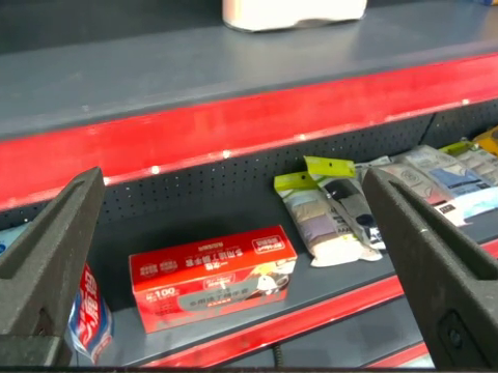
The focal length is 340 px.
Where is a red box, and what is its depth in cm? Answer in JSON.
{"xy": [211, 275], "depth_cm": 47.5}
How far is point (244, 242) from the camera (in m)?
0.517
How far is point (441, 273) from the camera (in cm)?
8.3
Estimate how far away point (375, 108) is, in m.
0.274
